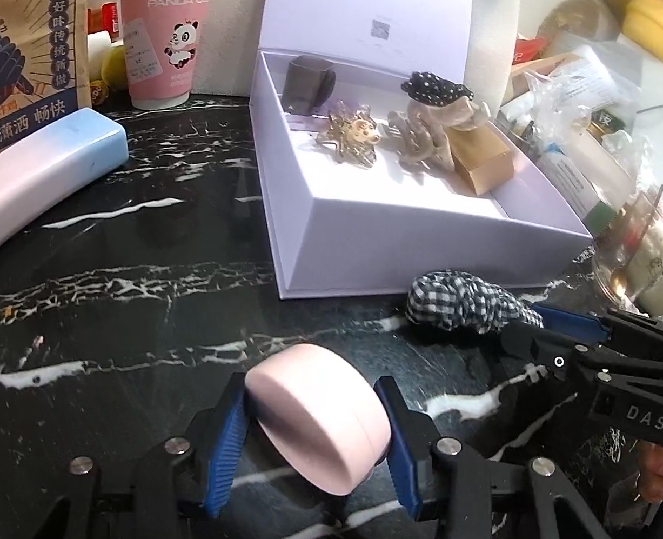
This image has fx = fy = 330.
(1) What's the camera's distance to point x=262, y=281 in metres? Roughly is fine. Answer in JSON.
Solution: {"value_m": 0.16}
(2) In this photo, does point x=138, y=270 lie less than 0.3m from the point the shot was taken from? Answer in JSON.
Solution: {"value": true}
(3) Which has more distance from the camera: point x=501, y=425 or point x=586, y=385? Answer in JSON.
Solution: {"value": "point x=501, y=425"}
